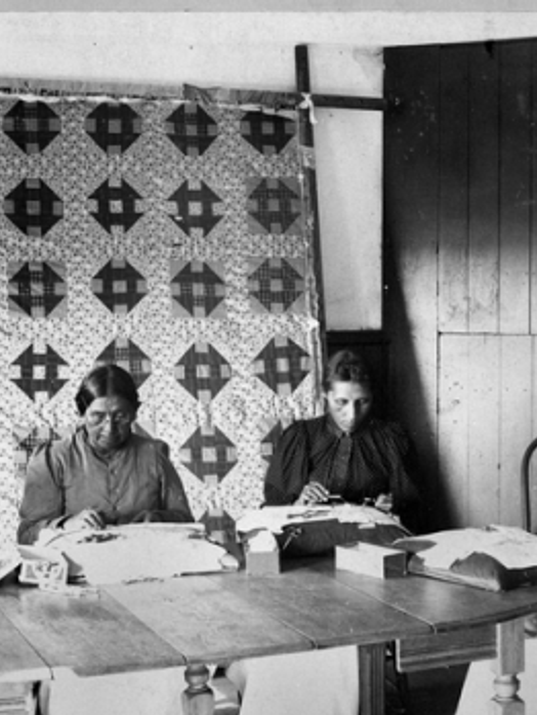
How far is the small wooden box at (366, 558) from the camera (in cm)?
310.5
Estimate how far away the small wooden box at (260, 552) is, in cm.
313.7
